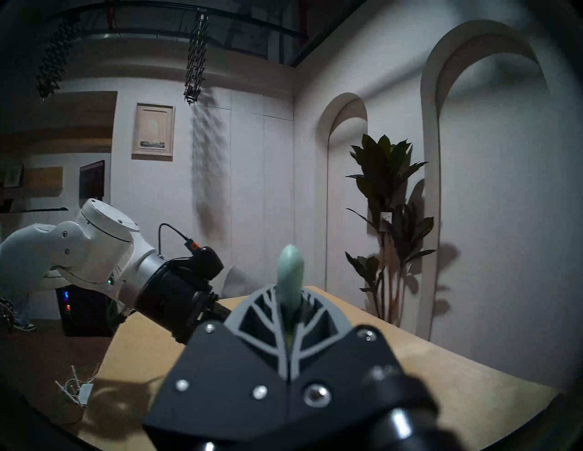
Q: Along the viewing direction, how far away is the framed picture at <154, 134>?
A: 205.3 centimeters
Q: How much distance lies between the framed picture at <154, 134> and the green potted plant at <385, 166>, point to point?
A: 214.6 centimeters
